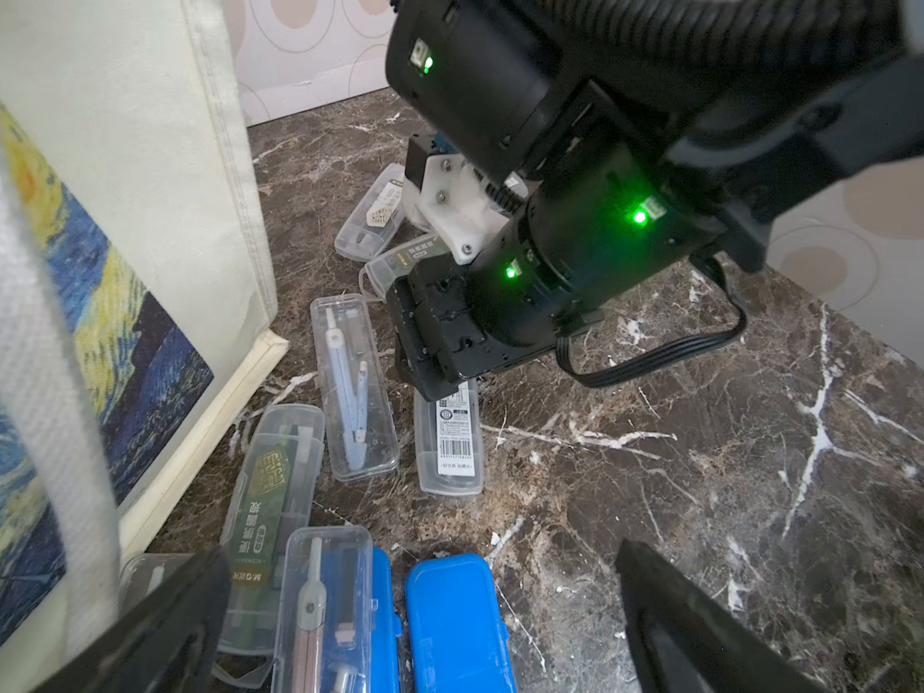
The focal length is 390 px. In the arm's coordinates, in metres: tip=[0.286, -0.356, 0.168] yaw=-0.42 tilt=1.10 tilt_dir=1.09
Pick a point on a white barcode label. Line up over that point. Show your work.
White barcode label: at (451, 460)
Going straight down, the gripper lands at: (391, 610)
Gap right in the image ≈ 0.035 m
Gap up in the image ≈ 0.076 m
Image right, in the arm's axes = (cos(yaw), sin(yaw)) = (cos(-0.42), sin(-0.42)) = (0.913, -0.408)
Image up, in the arm's axes = (-sin(yaw), cos(yaw)) = (0.408, 0.913)
Move = gap right · image right + gap up · image up = 0.035 · (0.913, -0.408) + 0.076 · (0.408, 0.913) = (0.063, 0.055) m
New position = tip + move = (0.286, -0.356) + (0.063, 0.055) = (0.349, -0.301) m
Distance to move = √(0.063² + 0.055²) = 0.084 m
Lined up before moving (within 0.02 m)? 0.084 ≥ 0.02, so no
